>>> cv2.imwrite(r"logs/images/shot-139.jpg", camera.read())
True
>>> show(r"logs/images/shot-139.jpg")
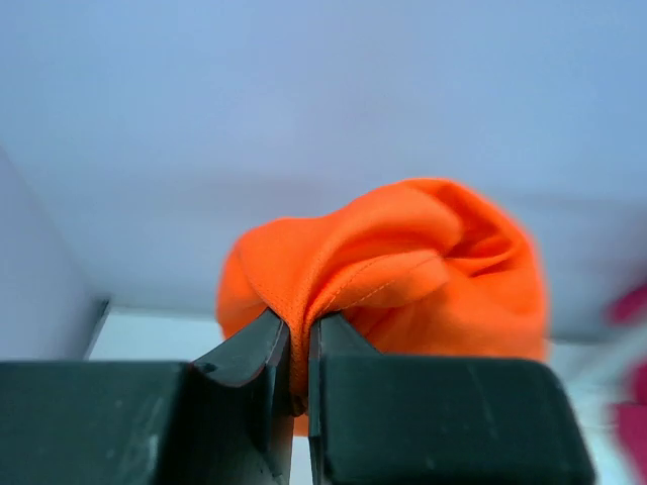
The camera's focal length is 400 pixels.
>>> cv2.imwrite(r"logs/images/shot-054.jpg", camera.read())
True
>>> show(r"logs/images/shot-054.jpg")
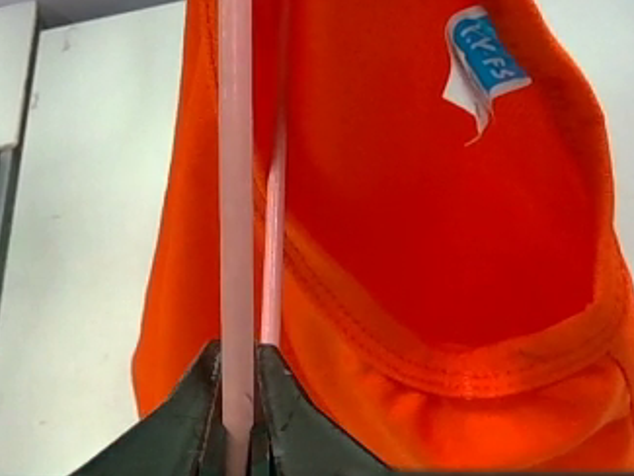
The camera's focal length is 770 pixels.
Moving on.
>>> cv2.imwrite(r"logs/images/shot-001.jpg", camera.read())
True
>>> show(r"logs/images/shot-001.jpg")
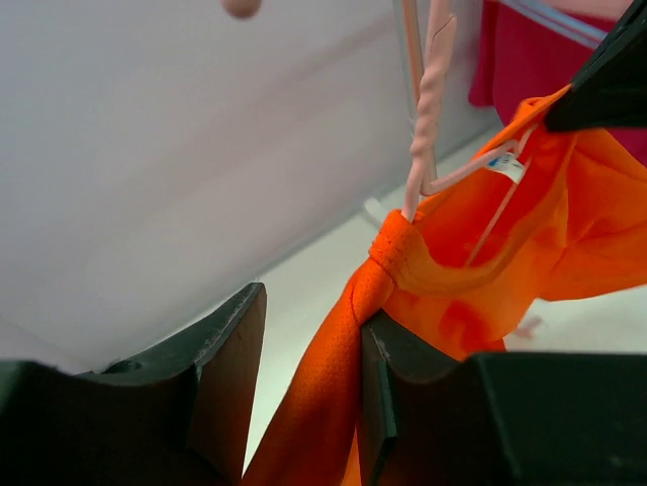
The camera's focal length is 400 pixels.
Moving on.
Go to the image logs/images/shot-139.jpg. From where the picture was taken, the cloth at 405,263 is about 135 millimetres away.
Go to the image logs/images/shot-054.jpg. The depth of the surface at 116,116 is 618 millimetres.
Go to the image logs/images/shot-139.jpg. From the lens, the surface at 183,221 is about 558 millimetres away.
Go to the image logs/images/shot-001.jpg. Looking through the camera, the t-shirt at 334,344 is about 113 millimetres away.
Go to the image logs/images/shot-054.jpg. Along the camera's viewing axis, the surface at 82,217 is 562 millimetres out.
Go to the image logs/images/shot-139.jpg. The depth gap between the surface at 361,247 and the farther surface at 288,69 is 260 millimetres.
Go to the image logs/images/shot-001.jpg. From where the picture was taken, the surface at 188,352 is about 84 millimetres away.
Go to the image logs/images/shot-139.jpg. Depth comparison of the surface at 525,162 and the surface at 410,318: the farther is the surface at 525,162.
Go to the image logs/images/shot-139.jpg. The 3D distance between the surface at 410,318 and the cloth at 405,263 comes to 26 millimetres.
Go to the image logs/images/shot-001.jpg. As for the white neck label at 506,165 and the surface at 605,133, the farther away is the surface at 605,133.
